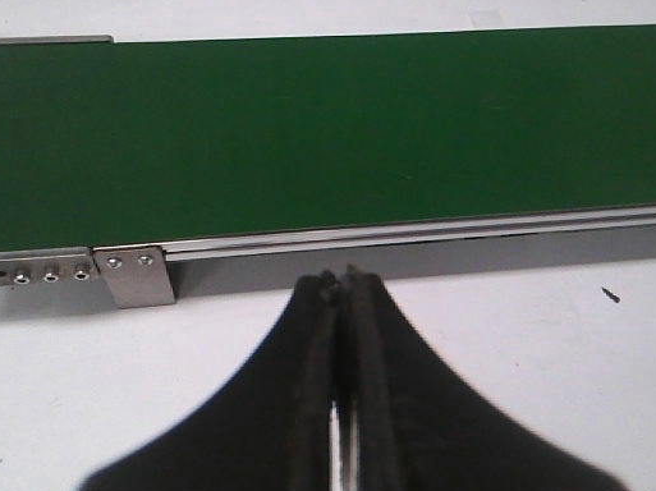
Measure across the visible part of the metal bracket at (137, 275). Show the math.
Physical size: about 3.4 cm
Opposite edges: (103, 279), (168, 273)
Size in the image = sqrt((168 - 103)^2 + (279 - 273)^2) = 65 px
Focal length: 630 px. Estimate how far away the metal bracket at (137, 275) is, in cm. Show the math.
Distance from the camera = focal length * physical size / size in the image = 630 * 3.4 / 65 = 33.0 cm
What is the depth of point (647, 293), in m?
0.407
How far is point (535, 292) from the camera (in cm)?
40.2
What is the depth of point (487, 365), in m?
0.372
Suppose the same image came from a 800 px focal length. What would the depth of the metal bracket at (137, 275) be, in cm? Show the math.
Distance from the camera = focal length * physical size / size in the image = 800 * 3.4 / 65 = 41.8 cm
